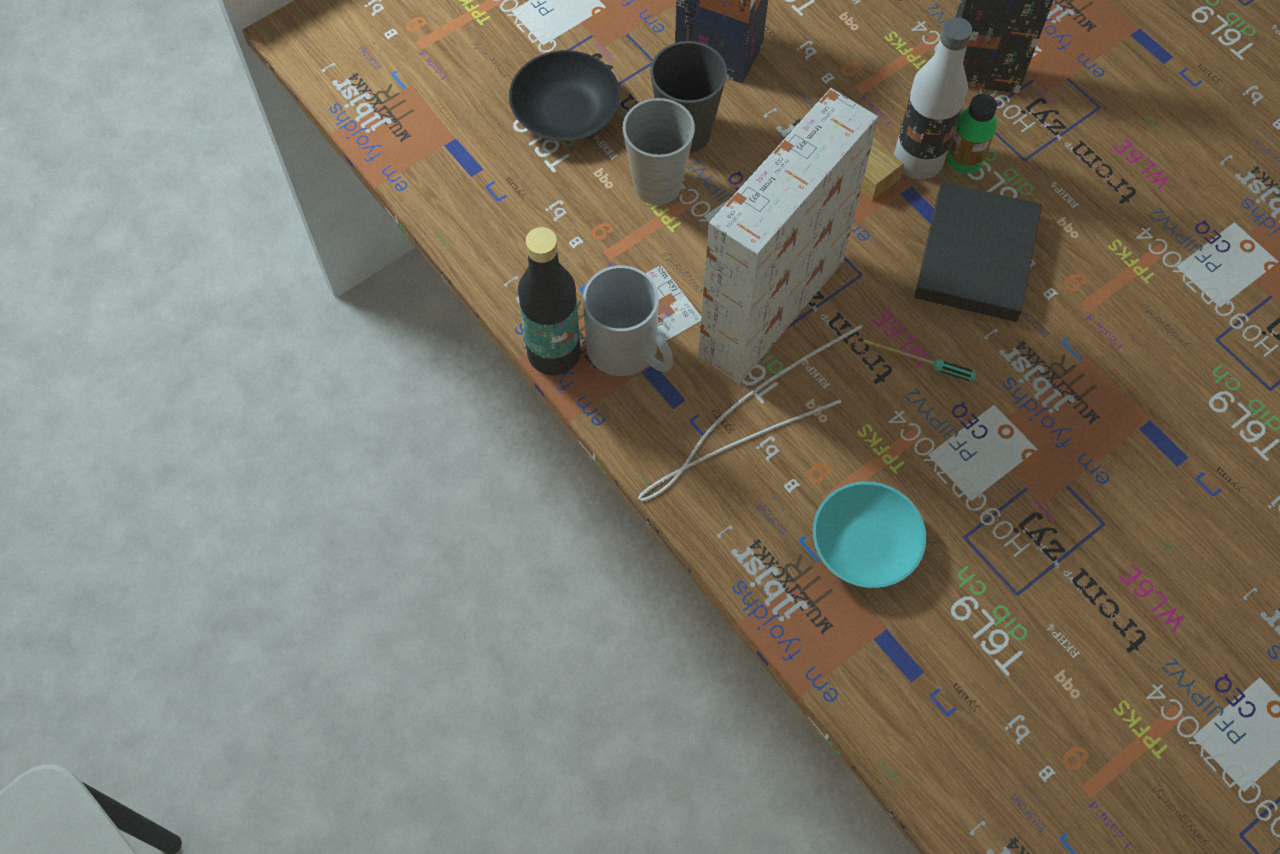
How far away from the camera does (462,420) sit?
2302mm

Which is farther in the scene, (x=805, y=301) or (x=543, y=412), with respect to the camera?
(x=543, y=412)

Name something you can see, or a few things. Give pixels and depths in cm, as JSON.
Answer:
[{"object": "box", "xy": [978, 251], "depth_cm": 163.6}, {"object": "bowl", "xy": [869, 534], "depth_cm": 151.4}]

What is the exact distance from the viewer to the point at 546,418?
2.303 m

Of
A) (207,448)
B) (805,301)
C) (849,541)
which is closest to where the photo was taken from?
(849,541)

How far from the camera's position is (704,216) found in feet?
5.530

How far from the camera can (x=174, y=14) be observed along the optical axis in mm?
2650

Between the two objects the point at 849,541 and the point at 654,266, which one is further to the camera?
the point at 654,266

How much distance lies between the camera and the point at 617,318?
162.3 cm

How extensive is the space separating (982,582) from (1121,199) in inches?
20.46

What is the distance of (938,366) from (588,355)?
388mm

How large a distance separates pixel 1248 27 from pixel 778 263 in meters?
0.806

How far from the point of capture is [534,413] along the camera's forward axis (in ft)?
7.569

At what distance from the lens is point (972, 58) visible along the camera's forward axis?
1.717m

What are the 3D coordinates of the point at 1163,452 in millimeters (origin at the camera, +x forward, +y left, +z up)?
(1558, -568, -28)

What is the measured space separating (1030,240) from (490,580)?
976mm

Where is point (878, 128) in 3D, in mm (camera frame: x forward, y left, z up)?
(1739, -289, 361)

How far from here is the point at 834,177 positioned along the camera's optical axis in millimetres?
1410
